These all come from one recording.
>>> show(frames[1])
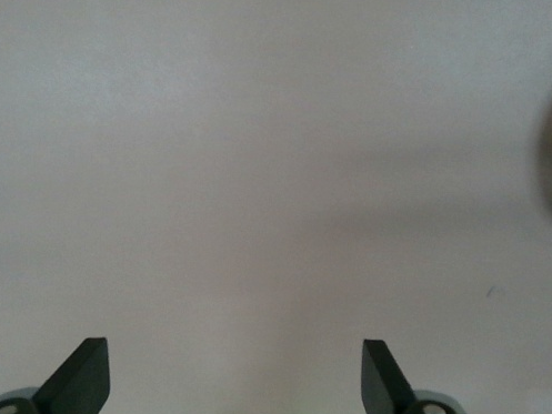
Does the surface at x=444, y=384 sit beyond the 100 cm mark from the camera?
No
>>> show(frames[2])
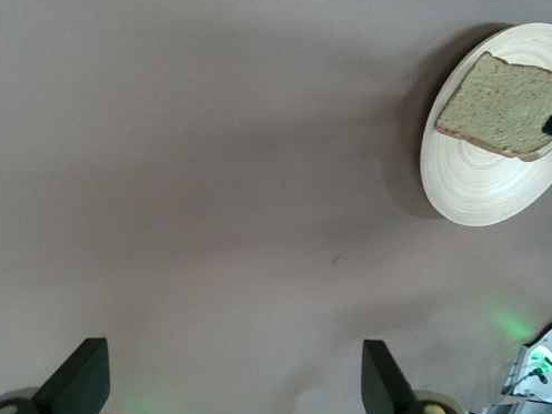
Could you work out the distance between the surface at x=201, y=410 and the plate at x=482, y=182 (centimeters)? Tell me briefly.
I get 58.5 cm.
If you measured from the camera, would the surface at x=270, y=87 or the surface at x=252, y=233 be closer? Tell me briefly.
The surface at x=270, y=87, I think.
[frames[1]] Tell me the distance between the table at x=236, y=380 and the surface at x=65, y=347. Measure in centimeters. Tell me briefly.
Straight line: 27.5 cm.
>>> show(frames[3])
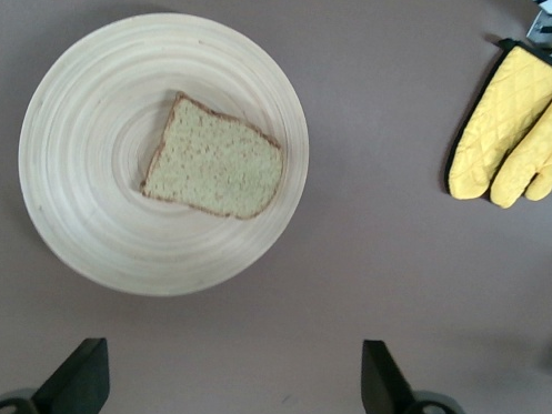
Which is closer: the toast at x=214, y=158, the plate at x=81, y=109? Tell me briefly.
It looks like the plate is nearer.
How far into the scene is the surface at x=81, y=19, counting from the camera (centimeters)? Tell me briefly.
About 40.4 cm.
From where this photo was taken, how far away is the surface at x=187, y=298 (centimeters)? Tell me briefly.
56.3 cm, roughly.
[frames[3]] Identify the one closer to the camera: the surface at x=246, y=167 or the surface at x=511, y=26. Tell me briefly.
The surface at x=246, y=167 is the nearer one.
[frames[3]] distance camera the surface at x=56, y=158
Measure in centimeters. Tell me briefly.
The depth is 41.4 cm.
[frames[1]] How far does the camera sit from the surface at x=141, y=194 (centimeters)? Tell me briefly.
It's roughly 61.6 cm from the lens.
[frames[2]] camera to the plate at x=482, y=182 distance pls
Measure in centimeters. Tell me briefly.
Maybe 69.1 cm.
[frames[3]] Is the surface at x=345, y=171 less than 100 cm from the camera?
Yes
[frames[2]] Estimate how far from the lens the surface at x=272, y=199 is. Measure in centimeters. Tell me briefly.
Close to 57.9 cm.
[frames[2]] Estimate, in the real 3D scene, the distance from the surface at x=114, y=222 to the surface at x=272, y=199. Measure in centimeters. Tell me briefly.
About 20.3 cm, straight-line.
